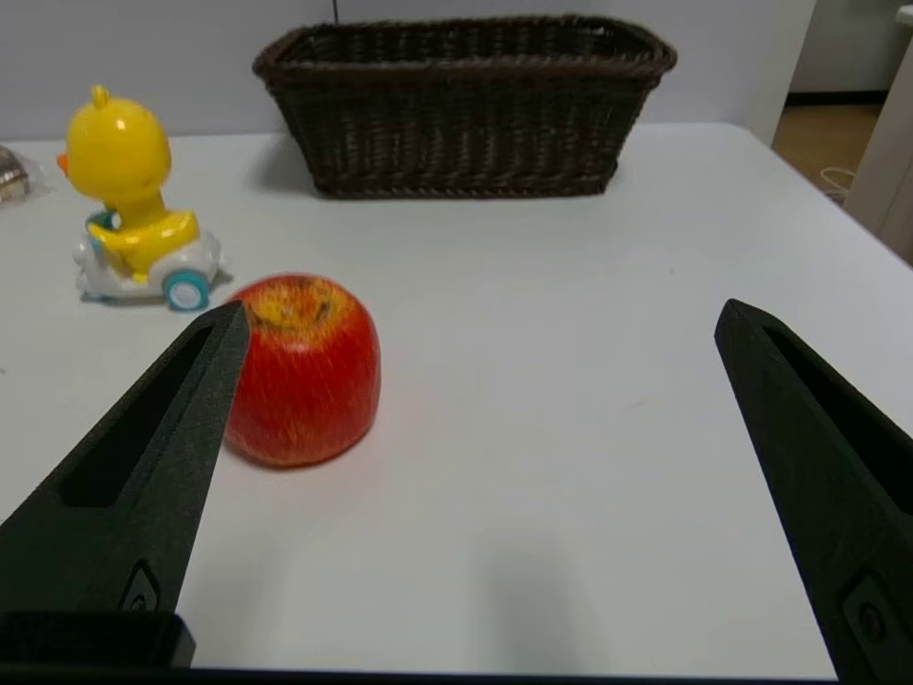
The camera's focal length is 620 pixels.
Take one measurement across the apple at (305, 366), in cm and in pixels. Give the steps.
Real size ≈ 8.7 cm
Opposite edges: (301, 467), (309, 275)
Apparent size = sqrt((309 - 301)^2 + (467 - 275)^2) = 192 px
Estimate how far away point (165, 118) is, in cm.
64.2
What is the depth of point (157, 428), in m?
0.093
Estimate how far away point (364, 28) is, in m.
0.570
